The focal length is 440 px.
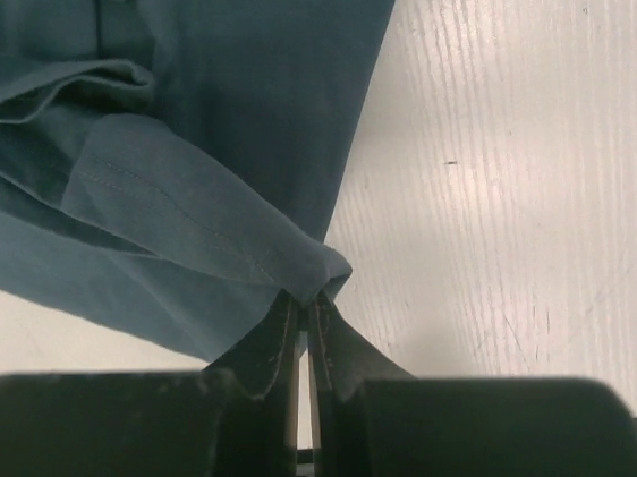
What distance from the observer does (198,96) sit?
21.0 centimetres

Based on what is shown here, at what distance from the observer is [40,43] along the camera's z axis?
0.207 m

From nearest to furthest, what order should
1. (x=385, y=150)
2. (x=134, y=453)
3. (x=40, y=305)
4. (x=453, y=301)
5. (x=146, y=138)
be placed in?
1. (x=134, y=453)
2. (x=146, y=138)
3. (x=385, y=150)
4. (x=453, y=301)
5. (x=40, y=305)

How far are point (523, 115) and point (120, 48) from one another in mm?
188

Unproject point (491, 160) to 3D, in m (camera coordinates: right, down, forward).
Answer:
(0.080, -0.036, 0.206)

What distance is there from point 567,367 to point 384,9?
21.3 cm

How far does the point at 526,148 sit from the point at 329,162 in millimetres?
90

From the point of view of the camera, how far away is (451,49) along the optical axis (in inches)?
7.41

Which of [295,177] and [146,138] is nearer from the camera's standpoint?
[146,138]

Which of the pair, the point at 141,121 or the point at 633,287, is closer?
the point at 141,121

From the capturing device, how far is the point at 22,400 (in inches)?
1.28

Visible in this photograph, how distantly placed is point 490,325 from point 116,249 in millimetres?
203

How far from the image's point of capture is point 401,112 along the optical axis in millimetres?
201

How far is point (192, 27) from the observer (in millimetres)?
197

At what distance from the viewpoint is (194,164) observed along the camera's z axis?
0.168 meters

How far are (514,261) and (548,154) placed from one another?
5.5cm

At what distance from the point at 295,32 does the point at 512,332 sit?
0.191 meters

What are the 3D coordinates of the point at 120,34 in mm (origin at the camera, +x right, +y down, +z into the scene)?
(-94, -97, 207)

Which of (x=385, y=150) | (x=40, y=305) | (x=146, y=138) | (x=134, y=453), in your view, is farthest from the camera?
(x=40, y=305)

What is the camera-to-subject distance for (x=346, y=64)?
0.195 m

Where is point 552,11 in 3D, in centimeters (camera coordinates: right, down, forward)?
(9.3, -9.1, 17.9)

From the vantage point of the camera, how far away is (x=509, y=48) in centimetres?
18.6
